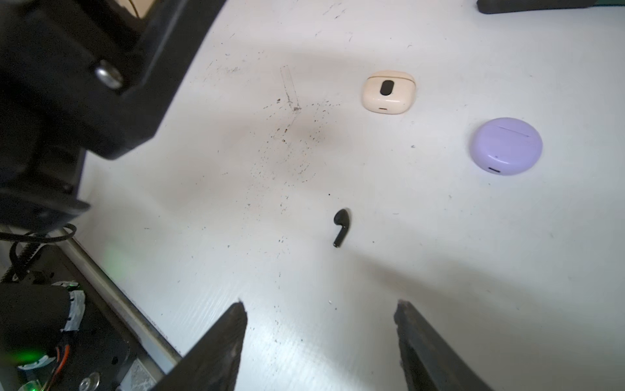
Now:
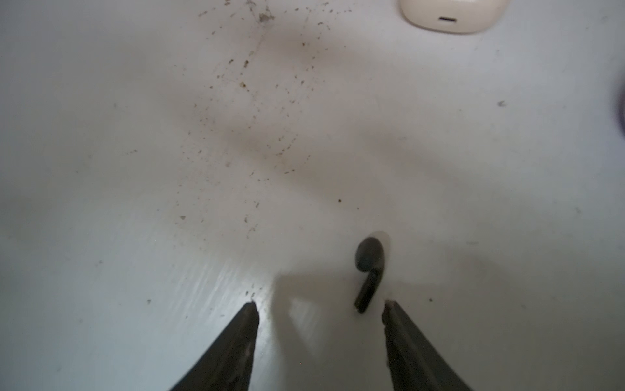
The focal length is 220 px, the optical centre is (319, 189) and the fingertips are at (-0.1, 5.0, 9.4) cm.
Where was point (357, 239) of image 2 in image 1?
[336, 211]
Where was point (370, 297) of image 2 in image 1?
[342, 239]
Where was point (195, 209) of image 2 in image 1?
[255, 200]
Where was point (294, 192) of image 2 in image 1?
[306, 191]
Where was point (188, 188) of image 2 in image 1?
[253, 190]
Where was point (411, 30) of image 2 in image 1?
[368, 112]
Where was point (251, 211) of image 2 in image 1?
[284, 201]
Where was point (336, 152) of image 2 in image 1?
[328, 171]
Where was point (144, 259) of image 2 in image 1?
[227, 225]
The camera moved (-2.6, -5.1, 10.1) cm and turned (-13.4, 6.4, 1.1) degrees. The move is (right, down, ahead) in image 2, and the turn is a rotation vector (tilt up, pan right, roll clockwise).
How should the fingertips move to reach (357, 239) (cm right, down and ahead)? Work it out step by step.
Match in image 1: (336, 211)
Lens distortion: small
Without the rotation = (336, 211) rotated by (13.4, -6.4, -1.1) degrees = (311, 159)
Shift in y = 159 − 239 = -80 px
Pixels from centre = 159 − 189 = -30 px
Depth = (focal length × move down − pixels from centre × move ahead) ÷ shift = (220 × (-5.1) − (-30) × 10.1) ÷ (-80) = (-1122 − (-303)) ÷ (-80) = -819 ÷ (-80) = 10.2 cm
Right of the camera = (x − centre x) × depth ÷ focal length = (357 − 319) × 10.2 ÷ 220 = 1.8 cm
Down from the camera = (y − centre y) × depth ÷ focal length = (239 − 189) × 10.2 ÷ 220 = 2.3 cm
From the fingertips = (right, down, depth) − fingertips = (1.8, 2.3, 10.2) − (-0.1, 5.0, 9.4) = (1.9, -2.7, 0.8) cm
Is that point where the fingertips would close? no
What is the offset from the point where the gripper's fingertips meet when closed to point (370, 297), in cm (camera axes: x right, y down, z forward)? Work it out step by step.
Match in image 1: (342, 239)
Lens distortion: small
Without the rotation = (342, 239) rotated by (13.4, -6.4, -1.1) degrees = (317, 186)
Shift in y = 186 − 297 = -111 px
Pixels from centre = 186 − 189 = -3 px
Depth = (focal length × move down − pixels from centre × move ahead) ÷ shift = (220 × (-5.1) − (-3) × 10.1) ÷ (-111) = (-1122 − (-30.3)) ÷ (-111) = -1091.7 ÷ (-111) = 9.8 cm
Right of the camera ≈ 2.3 cm
Down from the camera ≈ 4.5 cm
From the fingertips = (right, down, depth) − fingertips = (2.3, 4.5, 9.8) − (-0.1, 5.0, 9.4) = (2.4, -0.5, 0.4) cm
Is that point where the fingertips would close? maybe
